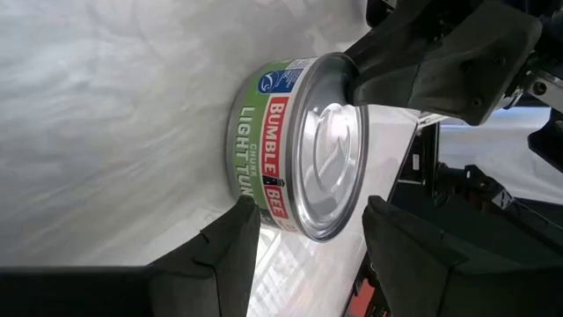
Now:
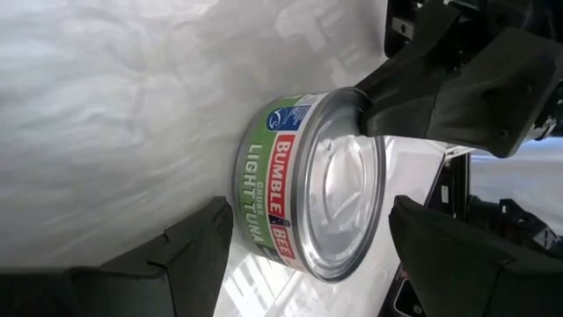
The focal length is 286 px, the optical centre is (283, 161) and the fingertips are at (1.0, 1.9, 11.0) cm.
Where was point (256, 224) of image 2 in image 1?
[249, 185]
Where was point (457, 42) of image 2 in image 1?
[438, 12]
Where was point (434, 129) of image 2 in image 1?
[415, 99]
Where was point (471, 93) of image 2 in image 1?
[451, 64]
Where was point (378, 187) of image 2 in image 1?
[362, 149]
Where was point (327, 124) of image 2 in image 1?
[317, 90]
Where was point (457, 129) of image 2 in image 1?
[436, 98]
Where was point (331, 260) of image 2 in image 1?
[319, 220]
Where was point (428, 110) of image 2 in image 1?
[411, 80]
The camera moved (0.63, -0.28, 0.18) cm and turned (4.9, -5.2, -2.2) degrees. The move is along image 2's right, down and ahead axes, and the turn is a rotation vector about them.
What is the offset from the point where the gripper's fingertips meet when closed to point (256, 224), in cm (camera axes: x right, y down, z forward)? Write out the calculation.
Match in image 1: (249, 185)
Lens distortion: small
Corrected for the turn = (249, 185) rotated by (-4.9, 5.2, 2.2) degrees = (274, 209)
Parallax in x = 274 - 256 = 18 px
Pixels from centre = 274 - 283 = -9 px
Depth = (focal length * move right - pixels from centre * move ahead) / parallax = (286 * 0.63 - (-9) * 0.18) / 18 = (180.18 - (-1.62)) / 18 = 181.8 / 18 = 10.1 cm
Right of the camera = (x - centre x) * depth / focal length = (256 - 283) * 10.1 / 286 = -1.0 cm
Down from the camera = (y - centre y) * depth / focal length = (224 - 161) * 10.1 / 286 = 2.2 cm
From the fingertips = (right, down, depth) - fingertips = (-1.0, 2.2, 10.1) - (1.0, 1.9, 11.0) = (-2.0, 0.3, -0.9) cm
If I closed now, would that point be between the fingertips? yes
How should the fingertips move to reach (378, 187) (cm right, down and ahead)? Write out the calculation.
Match in image 1: (362, 149)
Lens distortion: small, but the shift is too small to rely on once the turn is undone
Estimated depth ≈ 14.8 cm
Right of the camera = (x - centre x) * depth / focal length = (378 - 283) * 14.8 / 286 = 4.9 cm
Down from the camera = (y - centre y) * depth / focal length = (187 - 161) * 14.8 / 286 = 1.3 cm
From the fingertips = (right, down, depth) - fingertips = (4.9, 1.3, 14.8) - (1.0, 1.9, 11.0) = (3.9, -0.6, 3.8) cm
If I closed now, would that point be between the fingertips? no
